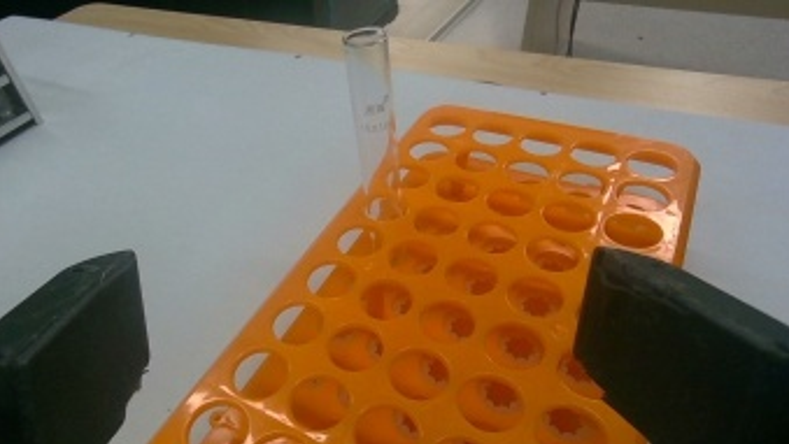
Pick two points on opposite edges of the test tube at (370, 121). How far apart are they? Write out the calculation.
Physical size ≈ 1.4 cm
Endpoints: (355, 123), (394, 120)
Size in the image = sqrt((394 - 355)^2 + (123 - 120)^2) = 39 px
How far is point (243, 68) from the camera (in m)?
0.43
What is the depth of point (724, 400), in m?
0.07
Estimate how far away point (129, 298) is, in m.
0.09
